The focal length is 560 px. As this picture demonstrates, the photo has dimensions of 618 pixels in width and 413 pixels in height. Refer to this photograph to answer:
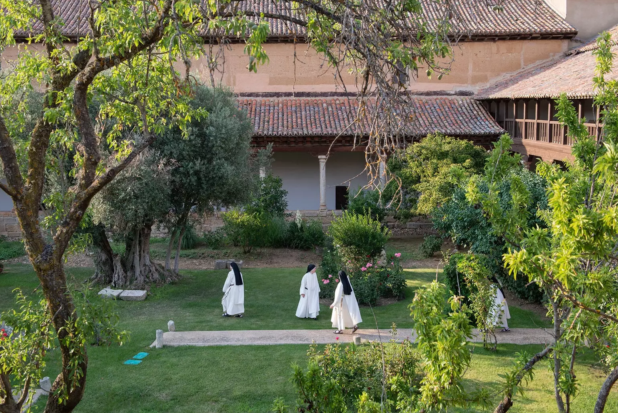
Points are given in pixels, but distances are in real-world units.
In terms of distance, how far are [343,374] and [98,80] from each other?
15.4 feet

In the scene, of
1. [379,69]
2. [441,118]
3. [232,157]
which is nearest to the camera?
[379,69]

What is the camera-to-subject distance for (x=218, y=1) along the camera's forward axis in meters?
4.04

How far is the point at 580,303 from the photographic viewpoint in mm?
3513

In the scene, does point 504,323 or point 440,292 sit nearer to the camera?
point 440,292

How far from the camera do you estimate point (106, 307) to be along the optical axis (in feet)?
14.2

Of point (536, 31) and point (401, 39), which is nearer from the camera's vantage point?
point (401, 39)

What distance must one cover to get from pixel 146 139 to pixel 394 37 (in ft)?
7.55

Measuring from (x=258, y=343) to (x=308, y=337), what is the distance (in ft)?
3.08

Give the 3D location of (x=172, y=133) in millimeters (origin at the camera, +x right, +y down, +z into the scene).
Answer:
(-3122, -1672, 12791)

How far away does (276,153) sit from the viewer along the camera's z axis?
23.8 metres

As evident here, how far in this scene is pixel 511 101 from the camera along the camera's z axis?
864 inches

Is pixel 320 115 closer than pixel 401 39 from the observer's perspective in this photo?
No

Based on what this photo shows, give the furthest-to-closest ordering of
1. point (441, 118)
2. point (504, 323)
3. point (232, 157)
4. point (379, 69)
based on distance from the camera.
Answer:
point (441, 118) > point (232, 157) > point (504, 323) > point (379, 69)

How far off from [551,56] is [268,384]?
69.5 ft

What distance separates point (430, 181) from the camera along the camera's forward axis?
16805 mm

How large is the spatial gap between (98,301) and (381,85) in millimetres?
10515

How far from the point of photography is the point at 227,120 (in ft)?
43.3

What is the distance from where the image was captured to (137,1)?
469 cm

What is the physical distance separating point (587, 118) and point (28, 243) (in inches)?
697

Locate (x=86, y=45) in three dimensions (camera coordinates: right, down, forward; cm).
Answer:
(-183, -133, 462)

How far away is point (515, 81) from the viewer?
22.8 m

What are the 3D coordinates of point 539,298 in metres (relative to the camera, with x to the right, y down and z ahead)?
(5.08, 2.03, 12.38)
